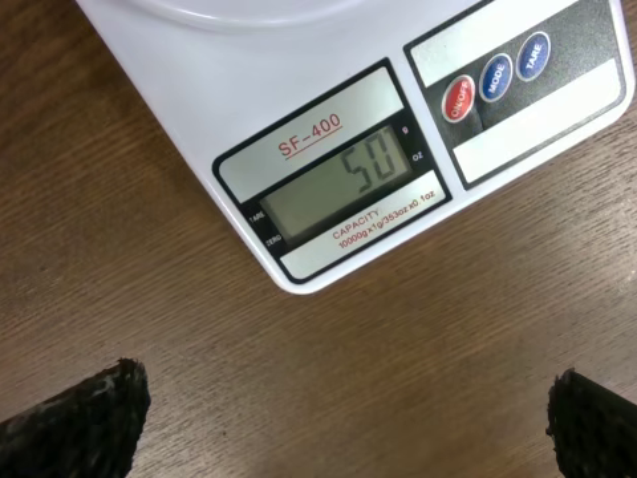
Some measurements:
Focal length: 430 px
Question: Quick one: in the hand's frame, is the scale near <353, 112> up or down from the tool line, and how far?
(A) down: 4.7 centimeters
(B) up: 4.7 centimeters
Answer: (B) up: 4.7 centimeters

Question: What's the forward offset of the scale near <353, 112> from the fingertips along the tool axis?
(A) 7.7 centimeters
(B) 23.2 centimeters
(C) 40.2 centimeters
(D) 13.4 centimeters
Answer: (A) 7.7 centimeters

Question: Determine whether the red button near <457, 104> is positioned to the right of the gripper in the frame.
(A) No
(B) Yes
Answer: (B) Yes

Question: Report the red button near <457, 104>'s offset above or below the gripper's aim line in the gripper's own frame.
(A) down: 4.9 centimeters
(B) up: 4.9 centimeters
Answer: (B) up: 4.9 centimeters

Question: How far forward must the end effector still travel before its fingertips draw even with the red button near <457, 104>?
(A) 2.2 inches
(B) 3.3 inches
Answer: (B) 3.3 inches

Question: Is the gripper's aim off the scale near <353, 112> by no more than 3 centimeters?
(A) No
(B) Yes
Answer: (A) No

